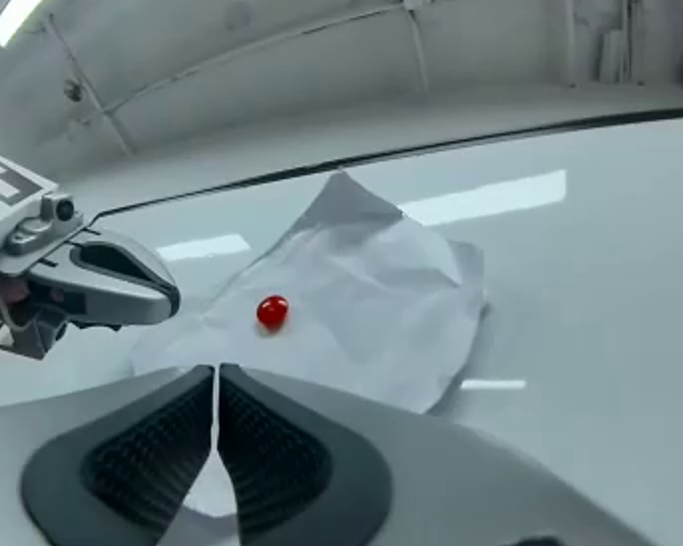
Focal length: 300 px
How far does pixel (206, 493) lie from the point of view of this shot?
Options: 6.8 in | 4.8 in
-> 6.8 in
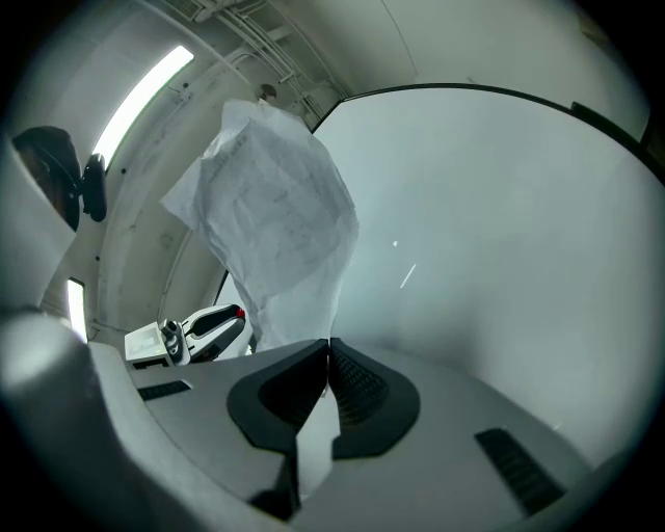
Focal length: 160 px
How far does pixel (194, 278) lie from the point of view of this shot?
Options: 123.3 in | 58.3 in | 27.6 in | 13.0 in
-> 58.3 in
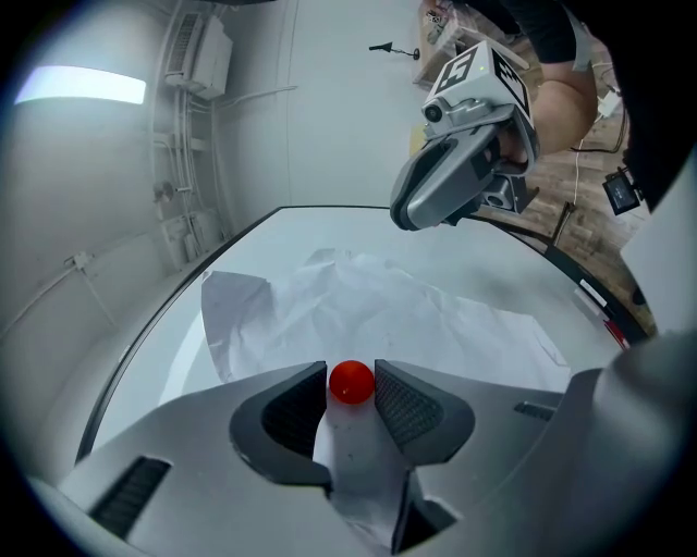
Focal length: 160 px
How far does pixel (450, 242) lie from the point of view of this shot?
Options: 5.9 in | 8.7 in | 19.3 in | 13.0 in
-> 13.0 in
